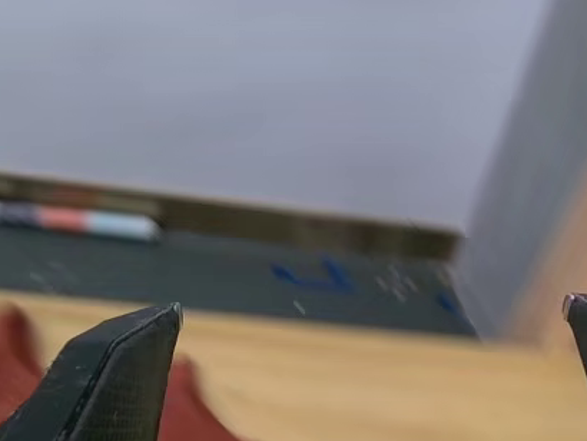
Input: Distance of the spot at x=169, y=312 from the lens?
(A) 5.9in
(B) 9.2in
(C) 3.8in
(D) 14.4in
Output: C
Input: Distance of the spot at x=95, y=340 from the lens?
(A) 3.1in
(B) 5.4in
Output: A
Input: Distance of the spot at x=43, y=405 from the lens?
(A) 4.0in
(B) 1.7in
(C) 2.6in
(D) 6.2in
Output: C
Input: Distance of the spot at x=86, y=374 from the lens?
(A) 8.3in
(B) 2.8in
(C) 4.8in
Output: B
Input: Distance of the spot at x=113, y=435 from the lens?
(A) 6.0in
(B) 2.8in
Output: B
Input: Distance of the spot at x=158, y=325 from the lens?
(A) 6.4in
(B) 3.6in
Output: B
